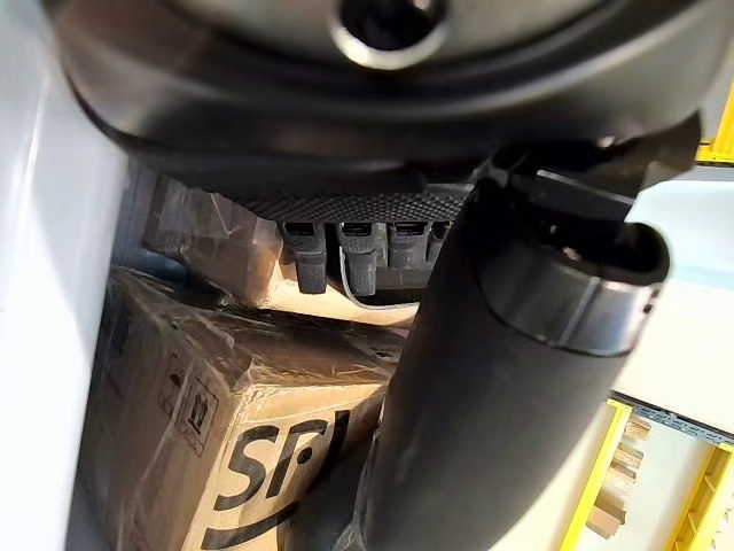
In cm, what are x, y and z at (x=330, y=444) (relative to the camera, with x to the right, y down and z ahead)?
(-3.2, 9.3, 21.1)

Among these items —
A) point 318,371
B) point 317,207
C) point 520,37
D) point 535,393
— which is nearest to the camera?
point 520,37

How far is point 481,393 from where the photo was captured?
6.2 cm

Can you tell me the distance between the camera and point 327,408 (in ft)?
0.665

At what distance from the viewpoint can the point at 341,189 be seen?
6.7 cm

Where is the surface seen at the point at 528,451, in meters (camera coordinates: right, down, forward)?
(0.027, 0.030, 0.066)

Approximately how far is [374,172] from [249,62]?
0.074ft

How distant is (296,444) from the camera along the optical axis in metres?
0.194

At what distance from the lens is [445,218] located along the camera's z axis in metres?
0.090

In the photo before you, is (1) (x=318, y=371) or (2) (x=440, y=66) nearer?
(2) (x=440, y=66)

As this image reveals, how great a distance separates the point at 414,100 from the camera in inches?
1.80

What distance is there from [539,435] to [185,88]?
79 millimetres

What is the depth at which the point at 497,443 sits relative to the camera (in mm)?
65

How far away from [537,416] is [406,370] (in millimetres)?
26

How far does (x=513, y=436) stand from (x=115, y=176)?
13.1 centimetres

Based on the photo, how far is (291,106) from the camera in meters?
0.048

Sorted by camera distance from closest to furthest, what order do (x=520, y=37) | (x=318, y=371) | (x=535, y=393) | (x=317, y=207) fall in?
(x=520, y=37) < (x=535, y=393) < (x=317, y=207) < (x=318, y=371)

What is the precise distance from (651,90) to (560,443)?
58 mm

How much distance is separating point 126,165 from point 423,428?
0.118 metres

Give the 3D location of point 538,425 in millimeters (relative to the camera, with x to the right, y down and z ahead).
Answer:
(28, 24, 63)

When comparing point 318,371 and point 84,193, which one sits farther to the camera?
point 318,371

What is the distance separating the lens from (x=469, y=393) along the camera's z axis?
0.207 ft

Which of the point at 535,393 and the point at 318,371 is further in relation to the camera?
the point at 318,371
